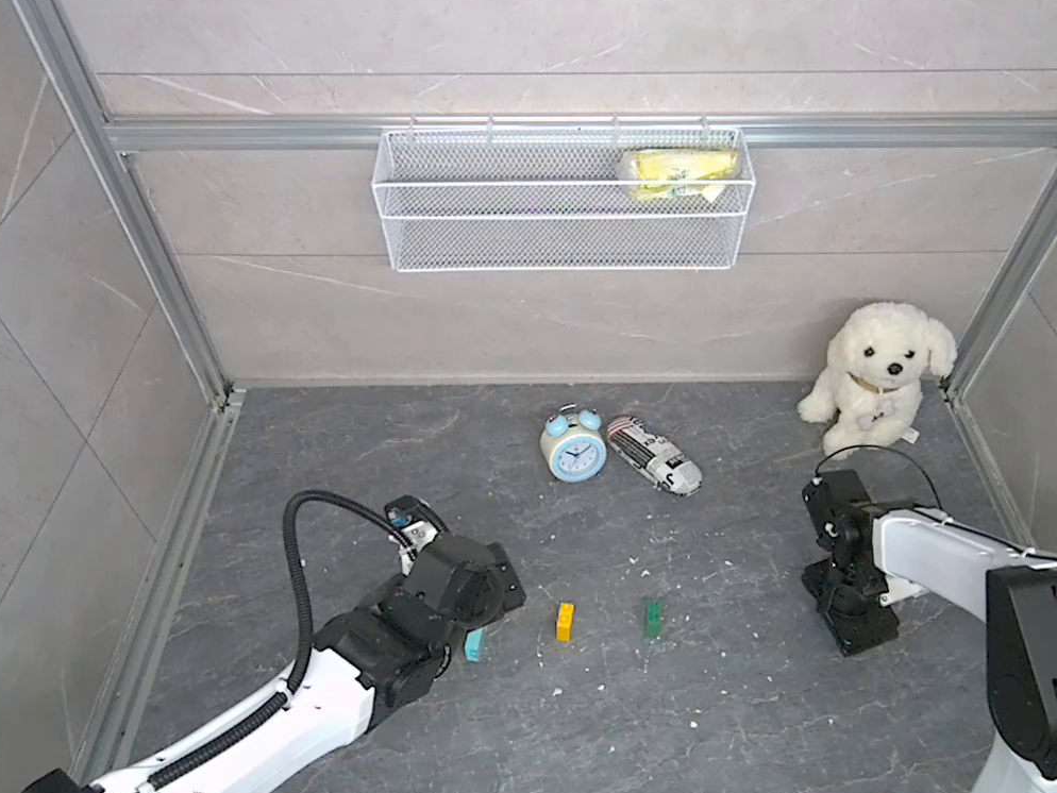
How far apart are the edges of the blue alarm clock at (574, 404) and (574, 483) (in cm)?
11.3
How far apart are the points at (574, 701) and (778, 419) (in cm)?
54.7
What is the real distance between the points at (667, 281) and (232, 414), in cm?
70.3
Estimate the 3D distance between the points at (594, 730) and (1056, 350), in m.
0.795
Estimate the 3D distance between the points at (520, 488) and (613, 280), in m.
0.330
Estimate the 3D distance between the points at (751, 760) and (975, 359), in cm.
74.4
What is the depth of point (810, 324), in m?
1.183
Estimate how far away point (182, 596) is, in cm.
100.0
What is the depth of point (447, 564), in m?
0.623
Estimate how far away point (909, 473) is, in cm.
112.5
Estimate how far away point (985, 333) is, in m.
1.170
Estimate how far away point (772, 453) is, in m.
1.143
